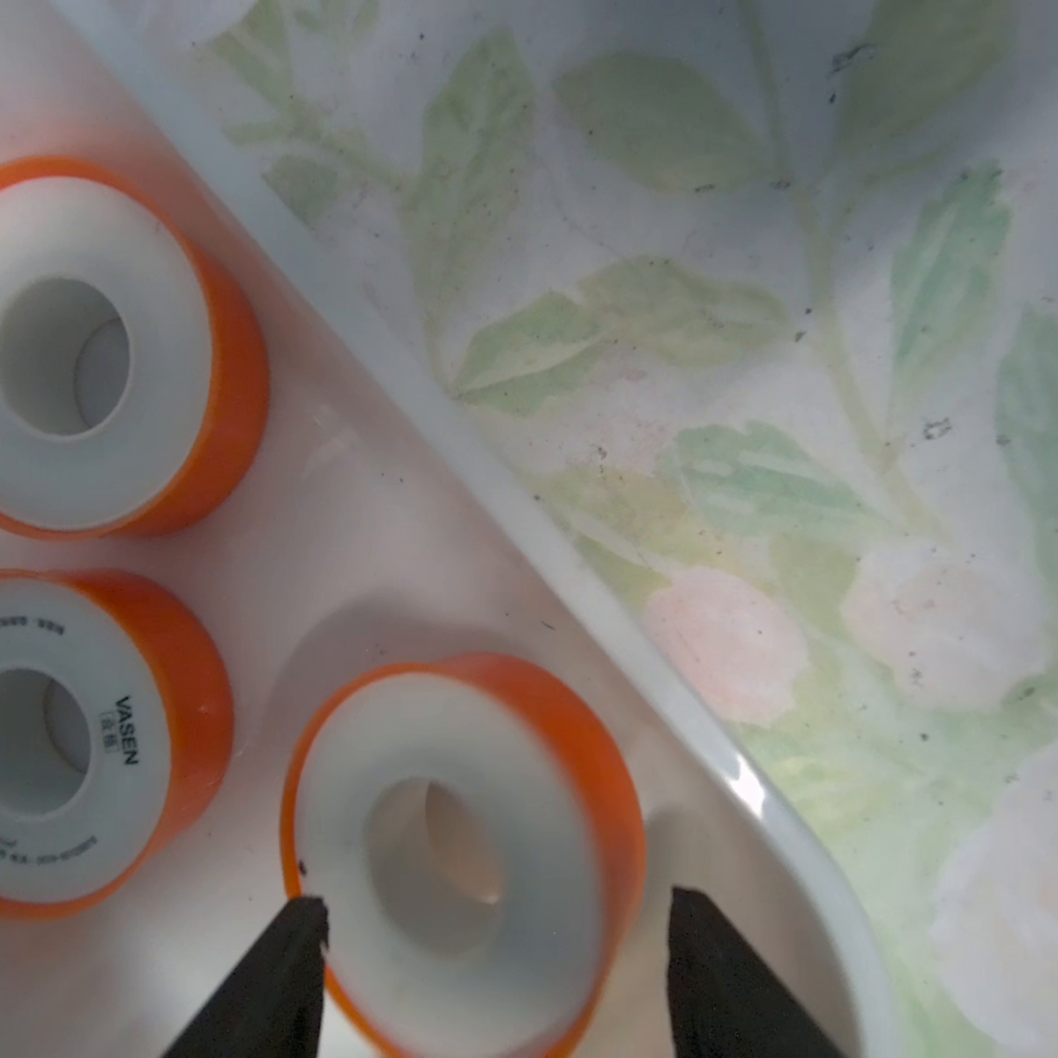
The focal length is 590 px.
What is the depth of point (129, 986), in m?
0.15
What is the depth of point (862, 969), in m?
0.07
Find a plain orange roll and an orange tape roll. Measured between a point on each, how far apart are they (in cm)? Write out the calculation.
Plain orange roll: at (75, 336), depth ≈ 13.6 cm
Orange tape roll: at (110, 743), depth ≈ 12.1 cm
Difference across the image ≈ 8.5 cm
Depth difference = 13.6 − 12.1 = 1.5 cm
Total distance = √(difference across the image² + depth difference²) = √(8.5² + 1.5²) = 8.6 cm
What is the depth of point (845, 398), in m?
0.13
